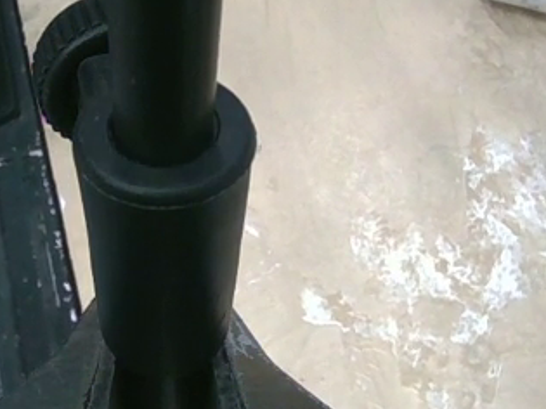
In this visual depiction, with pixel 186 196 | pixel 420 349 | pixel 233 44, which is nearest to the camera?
pixel 186 196

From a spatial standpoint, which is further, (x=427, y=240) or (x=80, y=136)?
(x=427, y=240)

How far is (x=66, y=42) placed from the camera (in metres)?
0.089

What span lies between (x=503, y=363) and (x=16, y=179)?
341mm

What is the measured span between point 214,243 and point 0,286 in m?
0.450

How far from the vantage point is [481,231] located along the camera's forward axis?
0.433 metres

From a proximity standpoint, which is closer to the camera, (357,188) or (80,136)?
(80,136)

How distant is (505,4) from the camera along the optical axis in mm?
485

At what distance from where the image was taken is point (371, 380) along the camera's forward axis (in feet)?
1.363

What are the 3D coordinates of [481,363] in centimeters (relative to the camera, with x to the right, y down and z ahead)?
(10.5, 8.1, 40.5)

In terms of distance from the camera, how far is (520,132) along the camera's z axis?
0.450 m

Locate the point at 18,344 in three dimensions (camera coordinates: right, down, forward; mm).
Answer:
(-165, 90, 473)

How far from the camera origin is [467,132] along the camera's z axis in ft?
1.503

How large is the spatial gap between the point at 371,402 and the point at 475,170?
5.68 inches

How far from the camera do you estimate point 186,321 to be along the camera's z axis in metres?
0.092

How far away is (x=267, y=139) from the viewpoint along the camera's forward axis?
0.492 metres

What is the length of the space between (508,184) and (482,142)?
0.030 m

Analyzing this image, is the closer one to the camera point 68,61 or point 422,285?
point 68,61

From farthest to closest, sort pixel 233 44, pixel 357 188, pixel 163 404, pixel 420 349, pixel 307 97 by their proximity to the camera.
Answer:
pixel 233 44
pixel 307 97
pixel 357 188
pixel 420 349
pixel 163 404

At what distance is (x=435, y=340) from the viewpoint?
0.415 meters

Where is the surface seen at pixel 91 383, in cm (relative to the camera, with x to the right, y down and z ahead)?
(-2.4, 2.3, 9.5)

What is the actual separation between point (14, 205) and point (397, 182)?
0.264 metres

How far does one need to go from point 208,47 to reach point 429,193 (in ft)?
1.292
